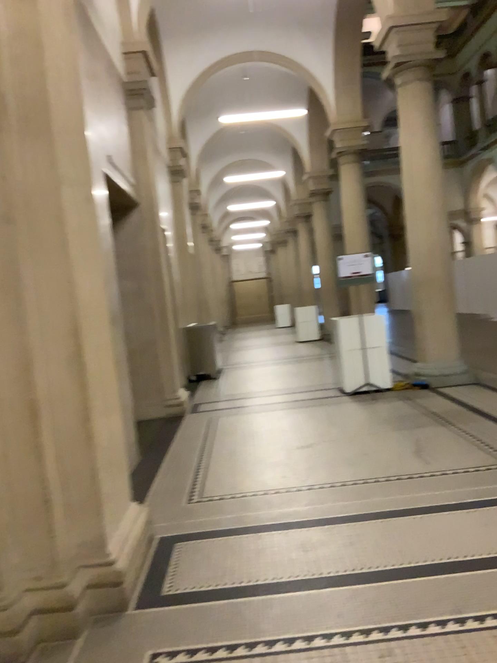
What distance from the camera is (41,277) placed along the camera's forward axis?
260 centimetres

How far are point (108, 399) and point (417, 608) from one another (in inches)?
71.7

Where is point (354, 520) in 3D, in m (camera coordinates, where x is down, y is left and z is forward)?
(1.14, -0.63, 3.31)

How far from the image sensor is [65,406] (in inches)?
104

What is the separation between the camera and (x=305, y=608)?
2.45 metres

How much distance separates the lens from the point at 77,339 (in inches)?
105

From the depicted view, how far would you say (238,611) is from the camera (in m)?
2.49

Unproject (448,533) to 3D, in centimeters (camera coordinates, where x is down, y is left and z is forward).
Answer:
(110, -107, 301)

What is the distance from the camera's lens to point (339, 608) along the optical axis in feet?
7.97

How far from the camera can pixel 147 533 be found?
345 cm

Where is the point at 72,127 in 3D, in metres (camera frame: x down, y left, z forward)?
(-1.06, 0.92, 2.89)

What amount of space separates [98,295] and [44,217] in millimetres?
507

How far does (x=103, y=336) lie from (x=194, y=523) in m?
1.35

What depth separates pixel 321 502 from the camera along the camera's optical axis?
3.65m

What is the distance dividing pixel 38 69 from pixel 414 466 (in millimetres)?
3506

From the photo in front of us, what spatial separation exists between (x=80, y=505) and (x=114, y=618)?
54 cm

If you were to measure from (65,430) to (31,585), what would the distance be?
0.68m

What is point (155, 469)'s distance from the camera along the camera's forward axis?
4766mm
